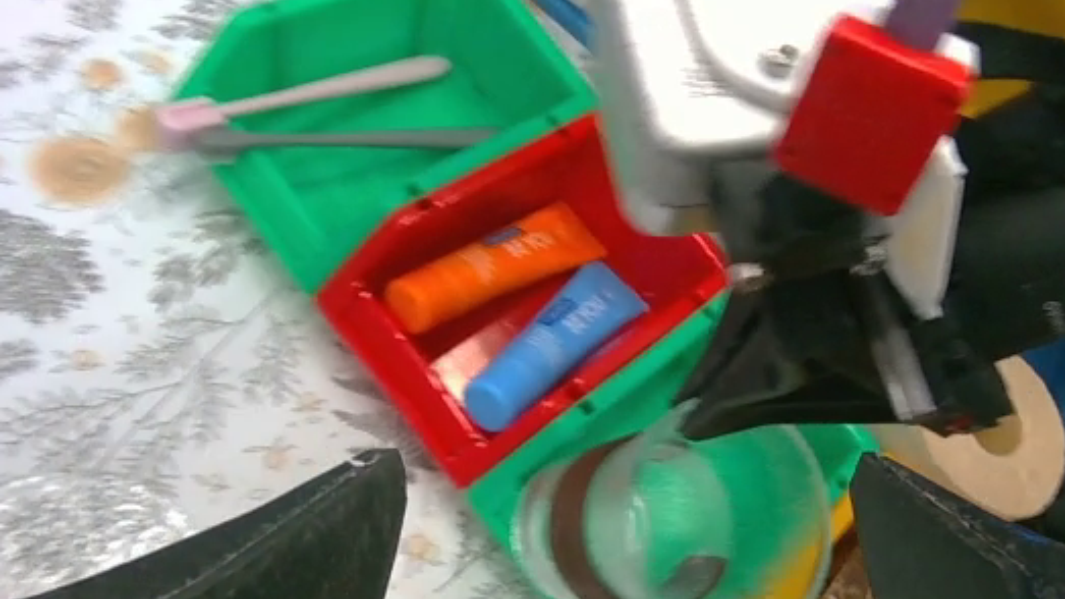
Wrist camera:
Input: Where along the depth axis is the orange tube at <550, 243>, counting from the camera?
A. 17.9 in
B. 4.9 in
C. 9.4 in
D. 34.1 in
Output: A. 17.9 in
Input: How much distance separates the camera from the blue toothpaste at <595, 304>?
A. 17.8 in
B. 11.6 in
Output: A. 17.8 in
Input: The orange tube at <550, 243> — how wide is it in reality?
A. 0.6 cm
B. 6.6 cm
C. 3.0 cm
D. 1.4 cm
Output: C. 3.0 cm
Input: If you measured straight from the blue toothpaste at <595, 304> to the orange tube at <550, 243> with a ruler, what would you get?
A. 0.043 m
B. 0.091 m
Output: A. 0.043 m
